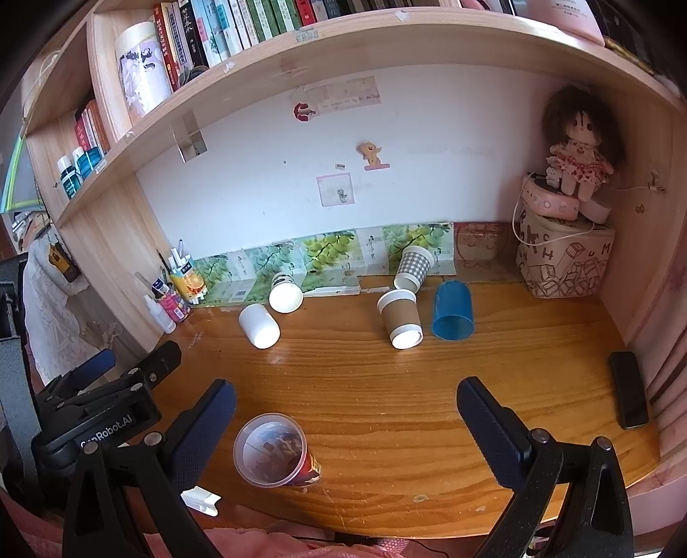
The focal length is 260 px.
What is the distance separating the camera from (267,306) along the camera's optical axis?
61.6cm

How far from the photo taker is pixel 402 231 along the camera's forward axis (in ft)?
1.839

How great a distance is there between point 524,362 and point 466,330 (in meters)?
0.122

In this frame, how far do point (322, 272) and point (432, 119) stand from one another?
17.44 inches

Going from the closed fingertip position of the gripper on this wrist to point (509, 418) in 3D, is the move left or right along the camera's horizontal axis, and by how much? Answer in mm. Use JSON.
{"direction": "right", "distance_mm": 56}

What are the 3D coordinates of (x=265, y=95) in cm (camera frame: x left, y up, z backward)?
(16.2, 40.9, -38.3)

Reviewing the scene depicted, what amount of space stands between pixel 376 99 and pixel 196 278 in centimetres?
64.4

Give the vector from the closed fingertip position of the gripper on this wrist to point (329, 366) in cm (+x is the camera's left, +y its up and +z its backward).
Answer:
(3.2, -7.4, -32.3)

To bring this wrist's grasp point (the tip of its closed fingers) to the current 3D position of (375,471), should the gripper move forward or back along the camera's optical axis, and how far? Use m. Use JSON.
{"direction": "forward", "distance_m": 0.174}

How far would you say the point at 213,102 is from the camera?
39.0cm

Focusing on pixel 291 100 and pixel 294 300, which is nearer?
pixel 291 100

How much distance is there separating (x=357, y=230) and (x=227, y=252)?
0.368m

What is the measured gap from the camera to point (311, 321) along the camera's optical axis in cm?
54.6

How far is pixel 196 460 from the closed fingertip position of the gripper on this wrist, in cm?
8.3

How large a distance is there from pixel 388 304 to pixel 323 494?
317mm

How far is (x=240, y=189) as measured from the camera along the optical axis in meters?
0.543

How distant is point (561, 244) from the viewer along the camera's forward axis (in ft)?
1.151

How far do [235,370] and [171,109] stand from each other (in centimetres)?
46.7

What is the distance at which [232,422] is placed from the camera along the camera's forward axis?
40.2 cm

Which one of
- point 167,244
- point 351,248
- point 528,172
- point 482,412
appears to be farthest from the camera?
point 167,244

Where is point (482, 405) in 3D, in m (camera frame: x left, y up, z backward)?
(-0.051, -0.039, -0.085)

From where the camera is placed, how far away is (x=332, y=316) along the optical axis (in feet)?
1.777

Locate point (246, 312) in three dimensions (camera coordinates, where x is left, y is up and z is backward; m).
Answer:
(0.212, -0.020, -0.527)

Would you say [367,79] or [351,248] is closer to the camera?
[367,79]

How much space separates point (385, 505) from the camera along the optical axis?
264mm

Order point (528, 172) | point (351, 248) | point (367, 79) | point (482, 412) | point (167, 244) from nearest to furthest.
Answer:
point (482, 412), point (367, 79), point (528, 172), point (351, 248), point (167, 244)

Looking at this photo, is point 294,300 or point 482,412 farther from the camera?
point 294,300
